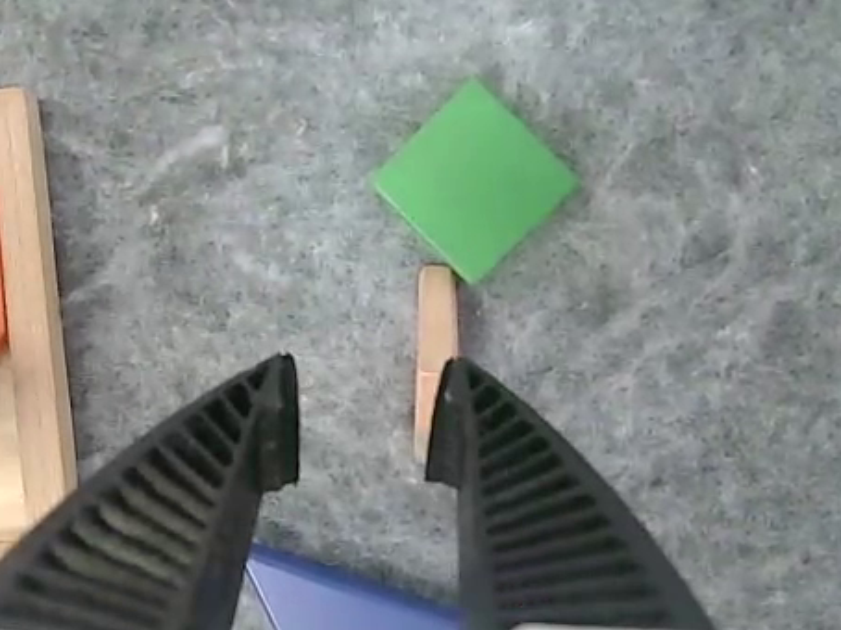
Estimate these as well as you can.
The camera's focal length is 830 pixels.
Could you tell me the width of the green square?
A. 20 mm B. 61 mm C. 35 mm D. 106 mm

C

Depth estimate for the blue triangle, please.
A. 129 mm B. 196 mm

B

Work out how far the green square is from the camera's viewpoint.
A. 63 mm B. 93 mm C. 198 mm D. 135 mm

C

